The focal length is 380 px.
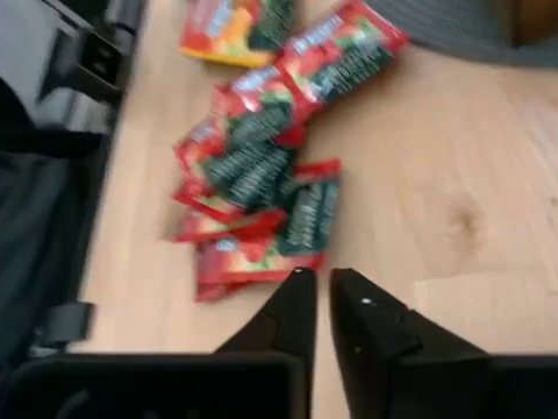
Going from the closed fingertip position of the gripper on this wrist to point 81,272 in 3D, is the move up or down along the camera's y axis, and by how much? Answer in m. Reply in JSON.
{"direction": "down", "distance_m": 0.028}

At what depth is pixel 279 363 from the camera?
36 mm

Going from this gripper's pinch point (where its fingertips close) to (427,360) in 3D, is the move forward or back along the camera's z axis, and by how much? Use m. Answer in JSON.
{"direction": "back", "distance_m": 0.053}

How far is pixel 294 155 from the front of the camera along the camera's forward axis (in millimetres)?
210

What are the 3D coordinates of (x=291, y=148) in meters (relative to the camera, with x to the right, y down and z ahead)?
(0.007, -0.034, 0.210)

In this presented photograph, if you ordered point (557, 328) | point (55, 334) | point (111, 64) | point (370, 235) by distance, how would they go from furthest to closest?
point (111, 64), point (55, 334), point (370, 235), point (557, 328)

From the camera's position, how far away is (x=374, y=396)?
70mm

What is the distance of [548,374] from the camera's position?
3.6 cm

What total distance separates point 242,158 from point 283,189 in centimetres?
3.4

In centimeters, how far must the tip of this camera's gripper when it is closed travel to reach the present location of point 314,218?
7.5

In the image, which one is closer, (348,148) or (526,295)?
(526,295)

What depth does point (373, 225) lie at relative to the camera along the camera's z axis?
0.17 m

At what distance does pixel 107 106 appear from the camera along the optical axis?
0.35 metres

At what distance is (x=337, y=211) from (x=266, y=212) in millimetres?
36

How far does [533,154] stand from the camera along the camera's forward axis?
0.15 meters

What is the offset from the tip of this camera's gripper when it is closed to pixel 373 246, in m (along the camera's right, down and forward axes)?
(0.030, -0.003, 0.062)

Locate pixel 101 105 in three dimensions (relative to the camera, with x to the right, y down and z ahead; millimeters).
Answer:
(-167, -98, 361)

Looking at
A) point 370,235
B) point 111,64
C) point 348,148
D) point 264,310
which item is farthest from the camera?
point 111,64

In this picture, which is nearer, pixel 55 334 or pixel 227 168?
pixel 227 168

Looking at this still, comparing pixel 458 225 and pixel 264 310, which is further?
pixel 458 225

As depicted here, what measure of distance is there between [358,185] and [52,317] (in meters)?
0.23

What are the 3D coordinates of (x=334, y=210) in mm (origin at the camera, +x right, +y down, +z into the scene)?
(27, 0, 187)

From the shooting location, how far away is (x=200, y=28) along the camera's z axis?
0.29 metres

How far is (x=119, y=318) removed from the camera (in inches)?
9.62

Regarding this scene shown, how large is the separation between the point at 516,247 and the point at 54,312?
0.29 meters

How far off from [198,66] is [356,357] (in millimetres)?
277

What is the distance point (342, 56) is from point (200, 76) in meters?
0.13
